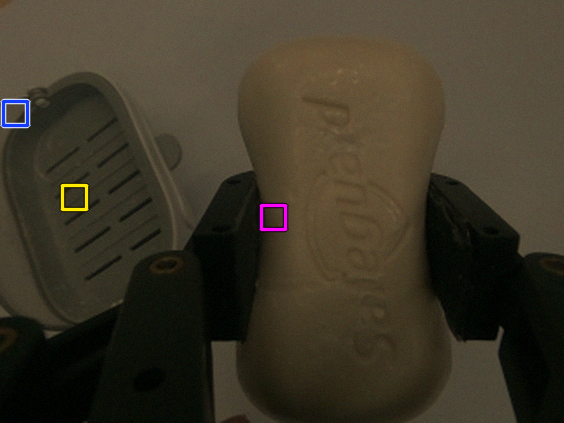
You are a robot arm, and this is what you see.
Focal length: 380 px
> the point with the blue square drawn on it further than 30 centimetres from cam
no
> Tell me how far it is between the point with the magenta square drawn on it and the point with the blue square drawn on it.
roughly 18.2 centimetres
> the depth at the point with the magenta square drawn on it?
roughly 8.1 centimetres
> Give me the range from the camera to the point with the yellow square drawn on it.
roughly 20.5 centimetres
